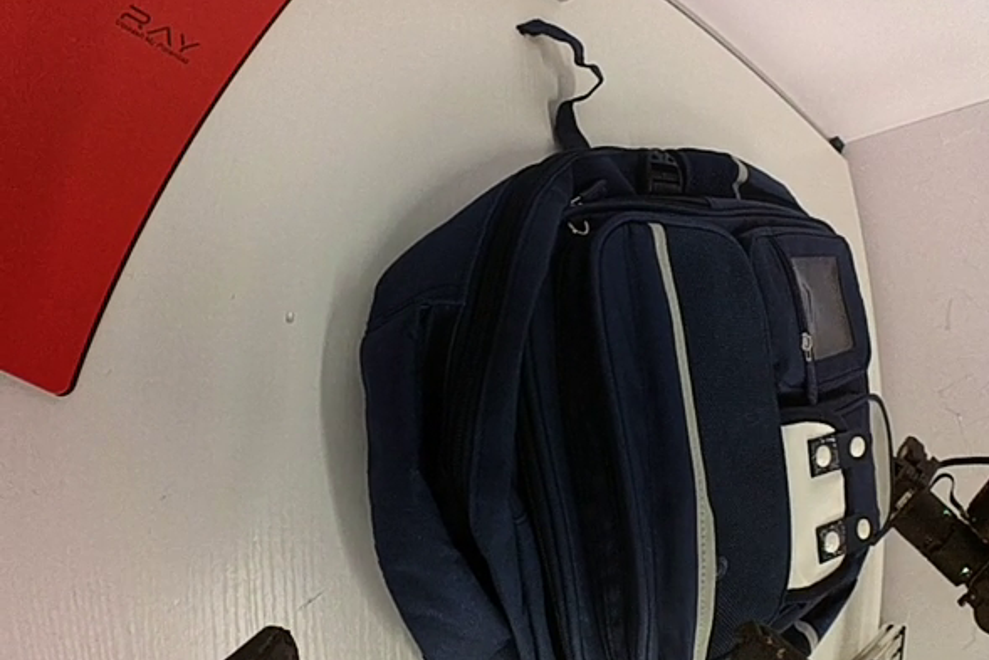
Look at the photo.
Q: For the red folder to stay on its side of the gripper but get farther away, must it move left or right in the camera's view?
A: left
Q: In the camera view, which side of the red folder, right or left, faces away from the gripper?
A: left
